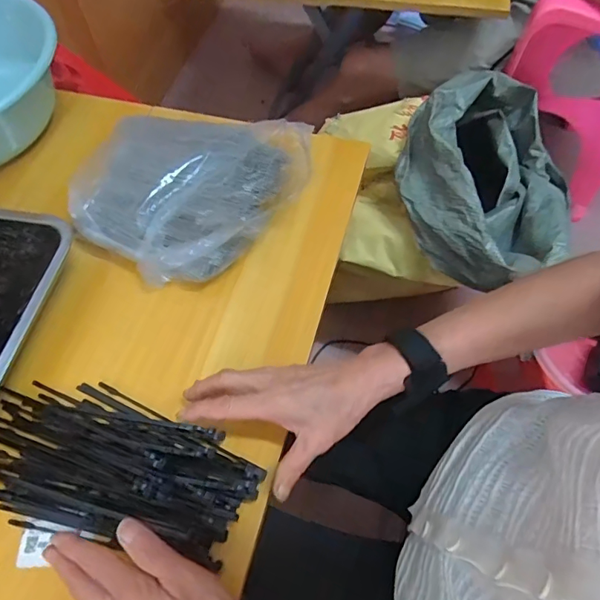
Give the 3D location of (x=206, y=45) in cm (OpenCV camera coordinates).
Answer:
(-25.9, -70.2, 128.7)

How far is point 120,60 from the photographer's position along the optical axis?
4.264 feet

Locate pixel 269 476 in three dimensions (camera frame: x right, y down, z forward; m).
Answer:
(-0.025, 0.146, 0.385)

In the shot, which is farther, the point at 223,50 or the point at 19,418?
the point at 223,50

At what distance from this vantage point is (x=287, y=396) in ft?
1.195

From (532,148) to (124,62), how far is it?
3.614ft

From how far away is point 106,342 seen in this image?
0.459 meters

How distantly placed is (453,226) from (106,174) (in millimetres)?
431

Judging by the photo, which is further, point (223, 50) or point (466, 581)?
point (223, 50)

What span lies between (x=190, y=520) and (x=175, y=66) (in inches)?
52.64

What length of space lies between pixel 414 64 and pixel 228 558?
33.27 inches

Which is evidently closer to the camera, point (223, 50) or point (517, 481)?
point (517, 481)

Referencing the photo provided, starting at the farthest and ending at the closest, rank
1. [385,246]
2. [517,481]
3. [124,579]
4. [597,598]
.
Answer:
[385,246] → [517,481] → [124,579] → [597,598]

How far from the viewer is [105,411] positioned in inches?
16.39

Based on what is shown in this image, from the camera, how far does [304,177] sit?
510mm

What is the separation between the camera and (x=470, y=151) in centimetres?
76.2

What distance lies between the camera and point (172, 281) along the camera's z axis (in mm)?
473

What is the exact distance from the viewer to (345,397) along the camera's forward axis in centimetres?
36.0

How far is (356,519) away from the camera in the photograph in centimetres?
52.5

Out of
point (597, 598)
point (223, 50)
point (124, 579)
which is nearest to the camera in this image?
point (597, 598)

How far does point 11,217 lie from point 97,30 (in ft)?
3.300

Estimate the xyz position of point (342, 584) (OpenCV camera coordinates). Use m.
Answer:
(0.044, 0.291, 0.476)

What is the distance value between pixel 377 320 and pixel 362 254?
305 millimetres
